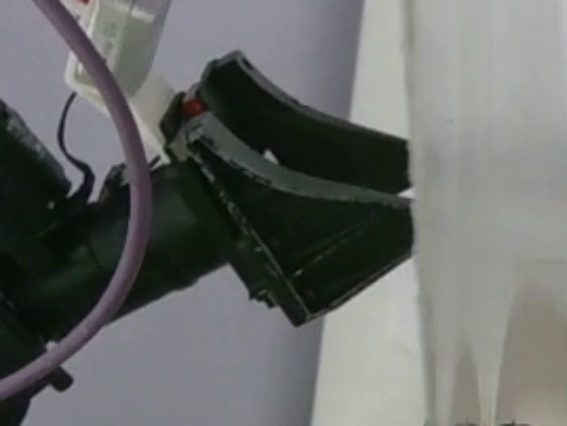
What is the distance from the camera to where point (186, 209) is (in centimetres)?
43.3

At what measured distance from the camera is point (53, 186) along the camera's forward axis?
1.460ft

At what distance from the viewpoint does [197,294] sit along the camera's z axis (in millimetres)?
880

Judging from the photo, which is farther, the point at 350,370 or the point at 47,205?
the point at 350,370

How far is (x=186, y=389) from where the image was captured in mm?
885

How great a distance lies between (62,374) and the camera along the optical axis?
0.46 m

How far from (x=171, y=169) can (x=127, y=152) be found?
19 millimetres

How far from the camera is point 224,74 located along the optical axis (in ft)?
1.57

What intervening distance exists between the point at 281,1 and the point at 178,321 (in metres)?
0.31

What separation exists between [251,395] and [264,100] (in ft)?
1.60

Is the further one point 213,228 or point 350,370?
point 350,370

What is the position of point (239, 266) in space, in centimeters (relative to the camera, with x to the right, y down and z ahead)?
(-1.8, 2.5, 43.1)

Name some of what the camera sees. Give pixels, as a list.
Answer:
- thin clear sheet [473, 127]

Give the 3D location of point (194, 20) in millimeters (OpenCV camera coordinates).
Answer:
(-71, -166, 860)

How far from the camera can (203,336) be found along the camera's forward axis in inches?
34.87

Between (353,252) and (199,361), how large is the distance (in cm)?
49.6

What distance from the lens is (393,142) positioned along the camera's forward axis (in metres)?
0.48
